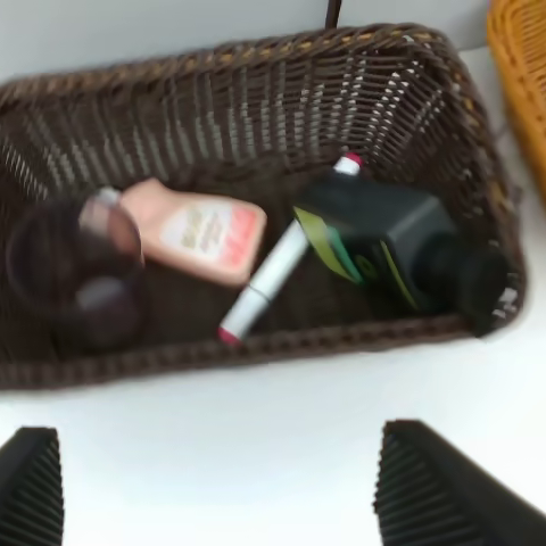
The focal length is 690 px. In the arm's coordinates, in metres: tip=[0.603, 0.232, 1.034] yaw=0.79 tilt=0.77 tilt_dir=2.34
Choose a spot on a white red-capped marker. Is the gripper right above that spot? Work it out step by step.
White red-capped marker: pixel (265, 284)
Where the gripper would land: (198, 515)
Error right in the picture ≈ 0.042 m
Error up in the picture ≈ 0.133 m
Picture right, in the arm's axes = (cos(yaw), sin(yaw)) = (cos(0.79), sin(0.79)) = (0.704, 0.710)
Picture up, in the arm's axes = (-sin(yaw), cos(yaw)) = (-0.710, 0.704)
Move = error right * picture right + error up * picture up = 0.042 * (0.704, 0.710) + 0.133 * (-0.710, 0.704) = (-0.065, 0.123) m
New position = tip + move = (0.603, 0.232) + (-0.065, 0.123) = (0.538, 0.355) m
Length of the move = sqrt((-0.065)^2 + 0.123^2) = 0.139 m
Lined up (within 0.02 m)? 0.139 >= 0.02, so no
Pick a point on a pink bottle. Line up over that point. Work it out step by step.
Pink bottle: pixel (196, 234)
Where the gripper would land: (198, 515)
Error right in the picture ≈ -0.001 m
Error up in the picture ≈ 0.161 m
Picture right, in the arm's axes = (cos(yaw), sin(yaw)) = (cos(0.79), sin(0.79)) = (0.704, 0.710)
Picture up, in the arm's axes = (-sin(yaw), cos(yaw)) = (-0.710, 0.704)
Move = error right * picture right + error up * picture up = -0.001 * (0.704, 0.710) + 0.161 * (-0.710, 0.704) = (-0.115, 0.113) m
New position = tip + move = (0.603, 0.232) + (-0.115, 0.113) = (0.488, 0.345) m
Length of the move = sqrt((-0.115)^2 + 0.113^2) = 0.161 m
Lined up before the move (within 0.02 m)? 0.161 >= 0.02, so no
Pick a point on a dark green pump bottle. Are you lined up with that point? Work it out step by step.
Dark green pump bottle: pixel (390, 243)
Where the gripper would land: (198, 515)
Error right in the picture ≈ 0.094 m
Error up in the picture ≈ 0.120 m
Picture right, in the arm's axes = (cos(yaw), sin(yaw)) = (cos(0.79), sin(0.79)) = (0.704, 0.710)
Picture up, in the arm's axes = (-sin(yaw), cos(yaw)) = (-0.710, 0.704)
Move = error right * picture right + error up * picture up = 0.094 * (0.704, 0.710) + 0.120 * (-0.710, 0.704) = (-0.019, 0.151) m
New position = tip + move = (0.603, 0.232) + (-0.019, 0.151) = (0.584, 0.383) m
Length of the move = sqrt((-0.019)^2 + 0.151^2) = 0.152 m
Lined up (within 0.02 m)? 0.152 >= 0.02, so no
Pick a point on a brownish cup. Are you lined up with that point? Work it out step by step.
Brownish cup: pixel (77, 267)
Where the gripper would land: (198, 515)
Error right in the picture ≈ -0.079 m
Error up in the picture ≈ 0.154 m
Picture right, in the arm's axes = (cos(yaw), sin(yaw)) = (cos(0.79), sin(0.79)) = (0.704, 0.710)
Picture up, in the arm's axes = (-sin(yaw), cos(yaw)) = (-0.710, 0.704)
Move = error right * picture right + error up * picture up = -0.079 * (0.704, 0.710) + 0.154 * (-0.710, 0.704) = (-0.165, 0.052) m
New position = tip + move = (0.603, 0.232) + (-0.165, 0.052) = (0.438, 0.284) m
Length of the move = sqrt((-0.165)^2 + 0.052^2) = 0.173 m
Lined up (within 0.02 m)? 0.173 >= 0.02, so no
